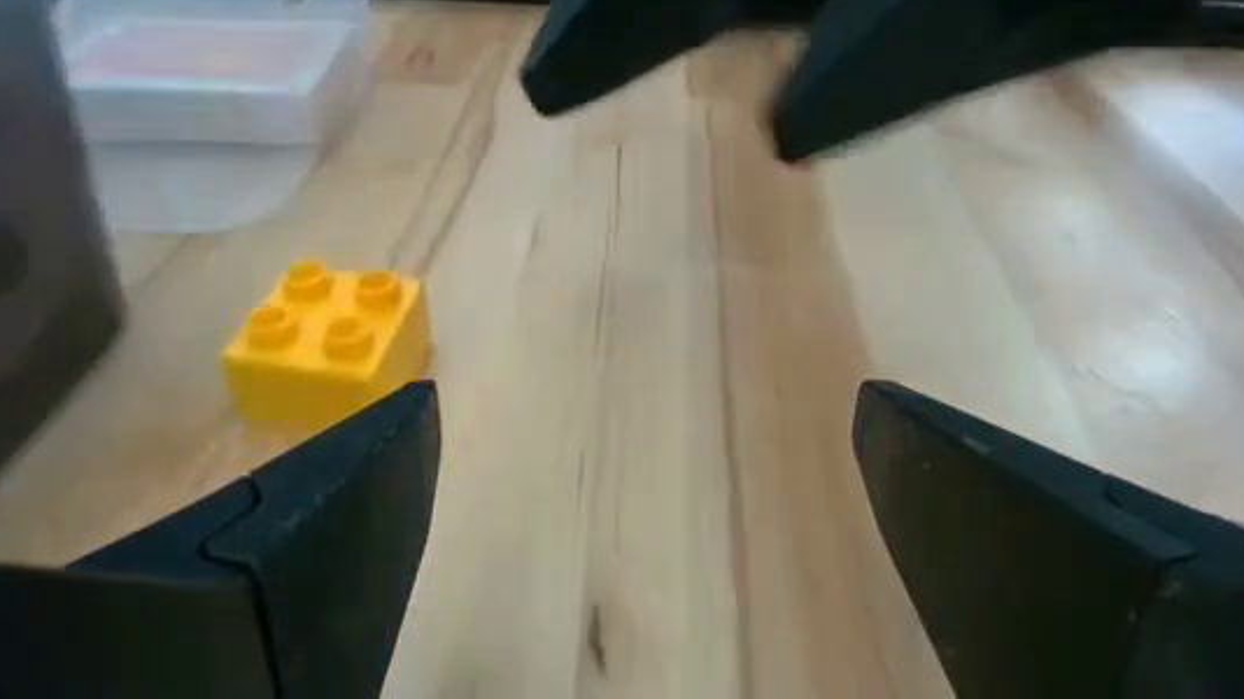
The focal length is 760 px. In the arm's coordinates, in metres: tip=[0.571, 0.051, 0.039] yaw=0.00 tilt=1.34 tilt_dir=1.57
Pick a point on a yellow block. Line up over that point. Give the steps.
Yellow block: pixel (331, 346)
Going straight down, the gripper lands at: (648, 585)
Error right in the picture ≈ -0.061 m
Error up in the picture ≈ 0.035 m
Picture right, in the arm's axes = (cos(yaw), sin(yaw)) = (cos(0.00), sin(0.00)) = (1.000, 0.000)
Picture up, in the arm's axes = (-sin(yaw), cos(yaw)) = (0.000, 1.000)
Move = error right × picture right + error up × picture up = -0.061 × (1.000, 0.000) + 0.035 × (0.000, 1.000) = (-0.061, 0.035) m
New position = tip + move = (0.571, 0.051) + (-0.061, 0.035) = (0.510, 0.086) m
Length of the move = √((-0.061)² + 0.035²) = 0.070 m
Already lined up (within 0.02 m)? 0.070 ≥ 0.02, so no
